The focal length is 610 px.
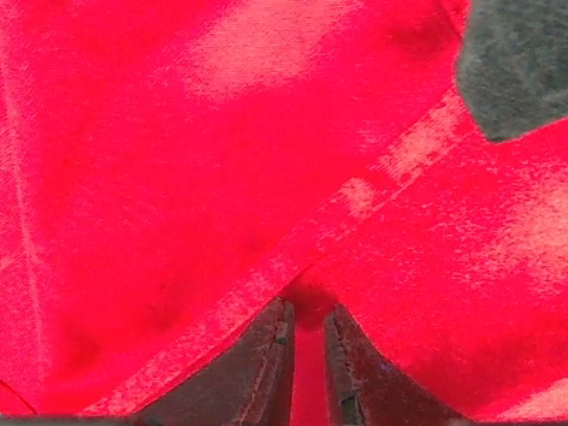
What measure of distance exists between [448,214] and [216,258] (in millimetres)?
55

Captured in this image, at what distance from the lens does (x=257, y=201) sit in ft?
0.463

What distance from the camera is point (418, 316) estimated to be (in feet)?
0.477

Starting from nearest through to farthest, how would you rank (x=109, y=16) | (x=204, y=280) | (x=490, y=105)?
(x=490, y=105) → (x=109, y=16) → (x=204, y=280)

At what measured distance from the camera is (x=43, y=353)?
0.546 feet

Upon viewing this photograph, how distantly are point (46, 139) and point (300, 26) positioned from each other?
61 millimetres

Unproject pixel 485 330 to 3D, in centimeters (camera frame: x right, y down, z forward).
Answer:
(4.8, 2.8, 14.3)

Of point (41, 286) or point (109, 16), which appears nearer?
point (109, 16)

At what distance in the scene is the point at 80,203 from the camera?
144 millimetres

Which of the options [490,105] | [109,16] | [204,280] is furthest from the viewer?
[204,280]

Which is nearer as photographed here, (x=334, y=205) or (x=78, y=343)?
(x=334, y=205)

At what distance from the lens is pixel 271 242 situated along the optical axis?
0.144 m

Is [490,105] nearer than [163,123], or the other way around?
[490,105]

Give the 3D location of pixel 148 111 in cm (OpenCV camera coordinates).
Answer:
(-2.9, -2.2, 13.4)

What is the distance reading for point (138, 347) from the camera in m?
0.162

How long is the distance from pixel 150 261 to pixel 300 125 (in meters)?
0.049

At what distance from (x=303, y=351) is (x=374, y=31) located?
79mm

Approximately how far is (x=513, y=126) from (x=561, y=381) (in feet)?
0.278

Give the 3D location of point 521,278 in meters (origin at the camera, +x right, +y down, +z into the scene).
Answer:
(0.055, 0.015, 0.137)

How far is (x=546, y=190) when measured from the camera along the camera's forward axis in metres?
0.131

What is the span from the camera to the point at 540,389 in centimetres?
14.6

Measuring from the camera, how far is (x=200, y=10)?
12.6 cm

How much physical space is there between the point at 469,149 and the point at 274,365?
0.064 meters
